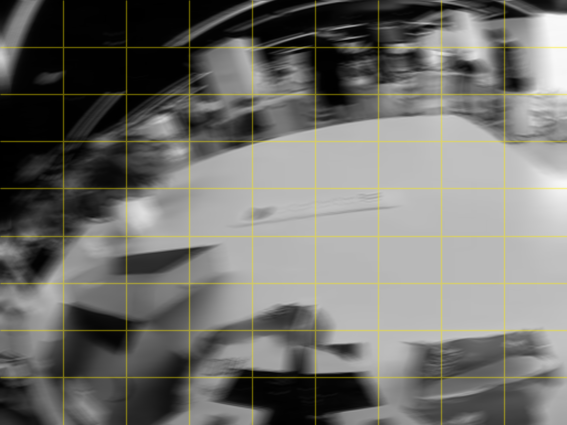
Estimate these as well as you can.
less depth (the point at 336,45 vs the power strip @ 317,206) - The power strip @ 317,206
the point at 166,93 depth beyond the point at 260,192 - 4.66 metres
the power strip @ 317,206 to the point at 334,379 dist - 0.38 metres
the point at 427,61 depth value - 2.59 metres
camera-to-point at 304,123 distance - 3.25 metres
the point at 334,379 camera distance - 0.07 metres
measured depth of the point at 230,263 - 0.38 metres
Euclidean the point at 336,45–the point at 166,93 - 5.11 metres
